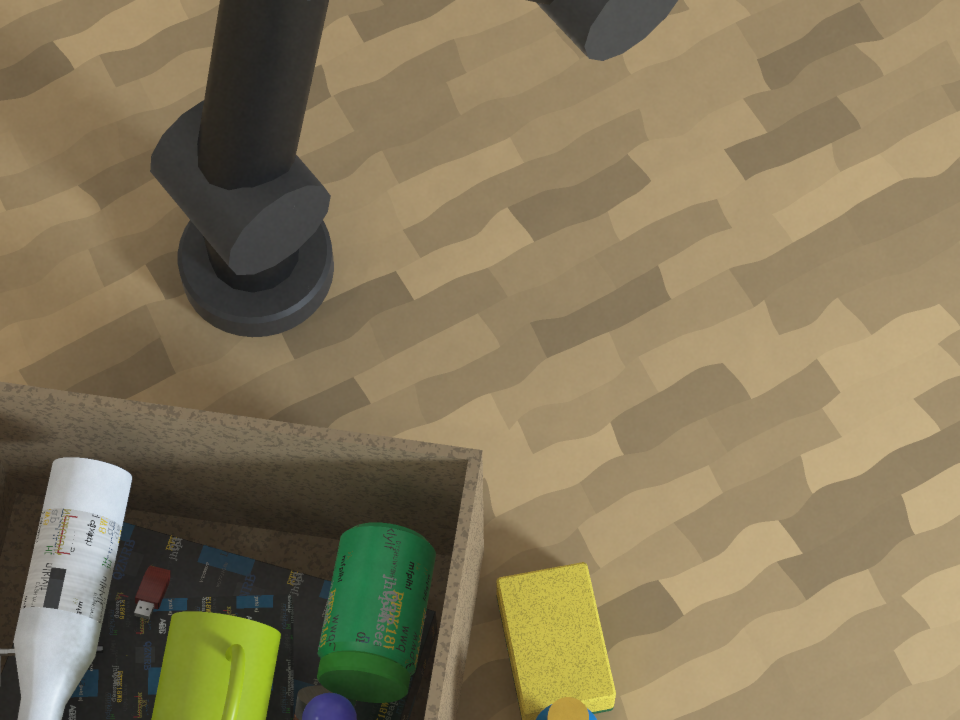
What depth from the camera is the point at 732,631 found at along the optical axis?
6.128 ft

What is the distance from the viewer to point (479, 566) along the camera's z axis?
6.117 ft

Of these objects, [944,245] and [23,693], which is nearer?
[23,693]

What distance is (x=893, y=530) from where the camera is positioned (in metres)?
1.903

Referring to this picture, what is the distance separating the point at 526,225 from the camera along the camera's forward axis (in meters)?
2.022

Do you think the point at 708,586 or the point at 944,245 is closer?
the point at 708,586

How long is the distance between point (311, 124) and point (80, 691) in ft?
1.960

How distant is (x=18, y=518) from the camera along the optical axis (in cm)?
190.9

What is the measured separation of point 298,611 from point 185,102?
51.5 cm

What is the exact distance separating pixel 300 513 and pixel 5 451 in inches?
9.39

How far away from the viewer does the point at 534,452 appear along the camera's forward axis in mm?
1933

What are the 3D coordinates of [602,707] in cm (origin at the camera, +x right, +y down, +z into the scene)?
(9.7, 27.5, 182.6)

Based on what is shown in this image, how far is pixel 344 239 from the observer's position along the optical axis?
2018 millimetres

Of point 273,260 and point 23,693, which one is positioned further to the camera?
point 273,260

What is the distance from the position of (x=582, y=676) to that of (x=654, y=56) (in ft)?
1.965

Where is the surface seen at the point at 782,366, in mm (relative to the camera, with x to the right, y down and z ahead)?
(257, 6, 1965)

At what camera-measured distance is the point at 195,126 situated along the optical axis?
1.830m
